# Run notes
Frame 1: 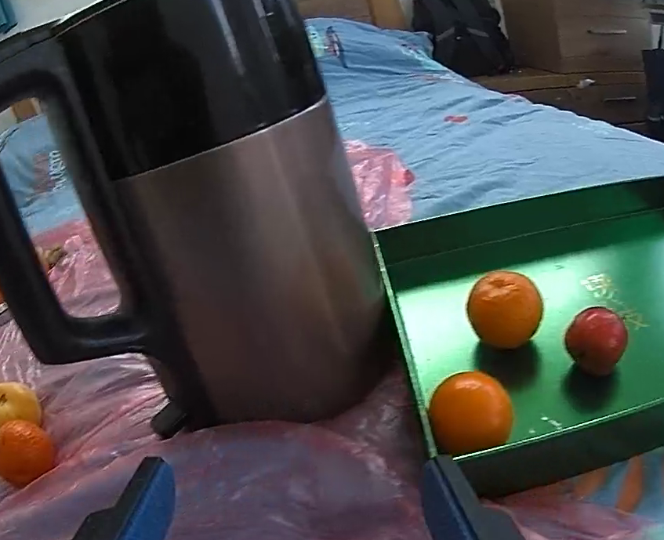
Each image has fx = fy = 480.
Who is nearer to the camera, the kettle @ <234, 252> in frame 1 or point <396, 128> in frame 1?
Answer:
the kettle @ <234, 252> in frame 1
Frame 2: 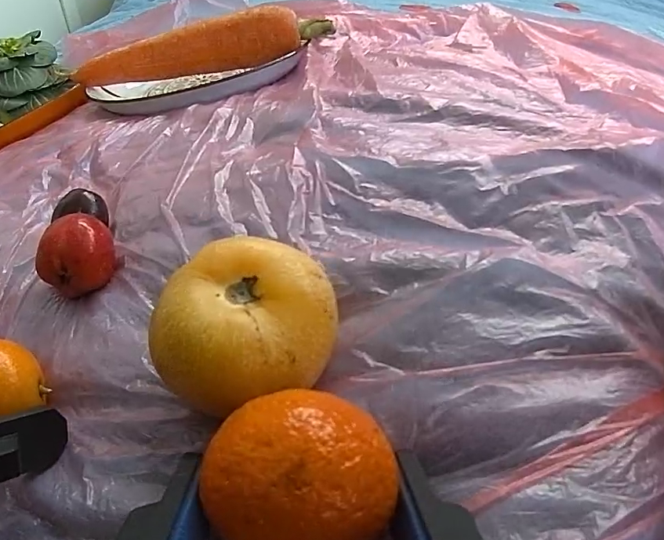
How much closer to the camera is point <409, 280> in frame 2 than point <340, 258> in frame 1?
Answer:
84 mm
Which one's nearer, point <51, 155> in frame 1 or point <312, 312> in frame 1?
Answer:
point <312, 312> in frame 1
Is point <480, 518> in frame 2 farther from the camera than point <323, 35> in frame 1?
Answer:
no
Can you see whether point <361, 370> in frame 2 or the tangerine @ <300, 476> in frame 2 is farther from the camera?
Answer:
point <361, 370> in frame 2
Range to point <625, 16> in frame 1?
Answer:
roughly 1395 mm
